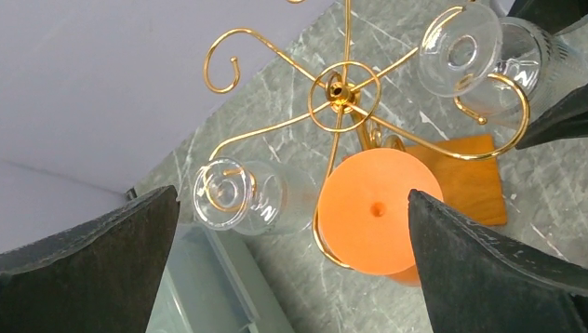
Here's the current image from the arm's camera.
Q1. Need depth of the point at x=242, y=298 from the camera.
[A] 84 centimeters [B] 136 centimeters [C] 52 centimeters [D] 221 centimeters
A1. C

Q2. Estimate, in the real 3D scene, the distance from the point at x=504, y=273 to the point at x=377, y=312.
[A] 34 centimeters [B] 52 centimeters [C] 22 centimeters
A2. B

Q3. Depth of the point at x=377, y=312 from the viewer?
[A] 117 centimeters [B] 55 centimeters [C] 81 centimeters
A3. B

